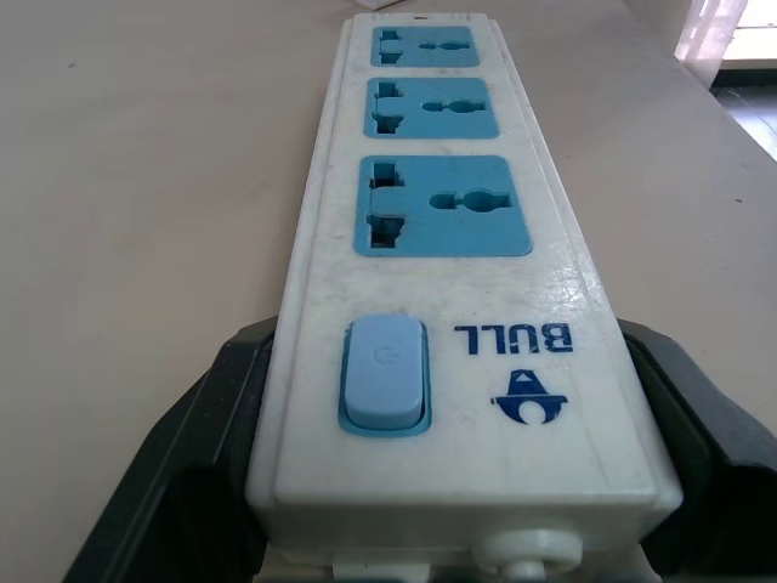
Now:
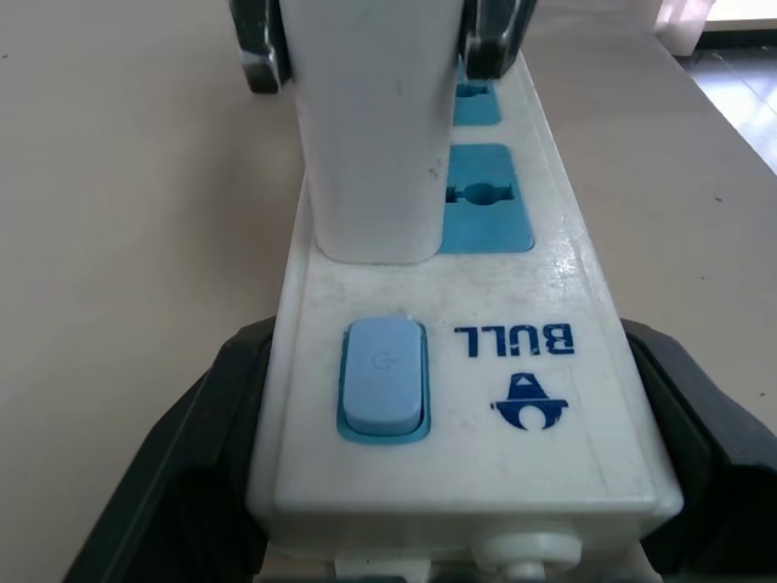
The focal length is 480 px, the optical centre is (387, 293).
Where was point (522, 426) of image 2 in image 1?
[522, 421]
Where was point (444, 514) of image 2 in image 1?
[443, 510]
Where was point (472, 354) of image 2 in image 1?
[472, 351]
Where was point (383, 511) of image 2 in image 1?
[380, 506]
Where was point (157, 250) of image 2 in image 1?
[169, 261]
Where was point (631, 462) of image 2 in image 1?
[633, 460]
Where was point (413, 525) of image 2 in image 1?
[411, 522]
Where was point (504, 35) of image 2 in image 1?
moved
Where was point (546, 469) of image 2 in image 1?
[546, 466]
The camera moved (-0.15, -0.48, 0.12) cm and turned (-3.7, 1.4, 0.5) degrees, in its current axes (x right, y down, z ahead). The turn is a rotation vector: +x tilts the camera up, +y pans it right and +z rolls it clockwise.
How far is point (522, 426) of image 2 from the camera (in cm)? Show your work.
In image 1: (522, 421)
Lens distortion: small
Corrected for the turn = (522, 421) rotated by (3.7, -1.4, -0.5) degrees = (508, 387)
Shift in y = 387 − 426 = -39 px
Pixels from centre = 387 − 293 = 94 px
Depth = (focal length × move down − pixels from centre × move ahead) / shift = (480 × (-0.48) − 94 × 0.12) / (-39) = (-230.4 − 11.28) / (-39) = -241.68 / (-39) = 6.2 cm
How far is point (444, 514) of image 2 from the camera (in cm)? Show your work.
In image 1: (443, 510)
Lens distortion: small
Corrected for the turn = (443, 510) rotated by (3.7, -1.4, -0.5) degrees = (432, 473)
Shift in y = 473 − 514 = -41 px
Pixels from centre = 473 − 293 = 180 px
Depth = (focal length × move down − pixels from centre × move ahead) / shift = (480 × (-0.48) − 180 × 0.12) / (-41) = (-230.4 − 21.6) / (-41) = -252 / (-41) = 6.1 cm
